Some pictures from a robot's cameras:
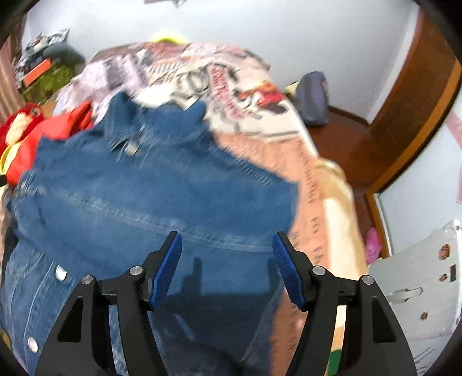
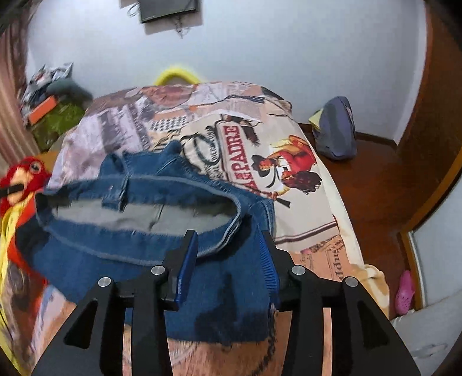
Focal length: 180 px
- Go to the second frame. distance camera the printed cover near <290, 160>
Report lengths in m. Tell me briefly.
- 0.393 meters.
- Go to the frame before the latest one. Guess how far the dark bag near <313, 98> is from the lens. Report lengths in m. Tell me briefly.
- It's 1.104 meters away.
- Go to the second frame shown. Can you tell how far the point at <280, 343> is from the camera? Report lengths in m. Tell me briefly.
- 0.156 meters.
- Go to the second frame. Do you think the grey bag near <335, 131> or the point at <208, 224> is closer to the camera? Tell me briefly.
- It's the point at <208, 224>.
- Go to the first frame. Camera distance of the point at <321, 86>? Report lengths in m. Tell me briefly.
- Estimated at 1.066 meters.
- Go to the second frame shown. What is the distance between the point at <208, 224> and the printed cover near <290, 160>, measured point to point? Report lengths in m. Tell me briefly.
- Around 0.256 meters, point to point.
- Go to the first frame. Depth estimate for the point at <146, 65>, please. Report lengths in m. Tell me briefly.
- Maybe 0.478 meters.
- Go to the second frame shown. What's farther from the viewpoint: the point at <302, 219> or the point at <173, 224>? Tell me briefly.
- It would be the point at <302, 219>.
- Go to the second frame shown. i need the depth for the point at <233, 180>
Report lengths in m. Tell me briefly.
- Roughly 0.355 meters.
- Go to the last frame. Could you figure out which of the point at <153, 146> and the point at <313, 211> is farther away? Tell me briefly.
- The point at <153, 146> is further away.
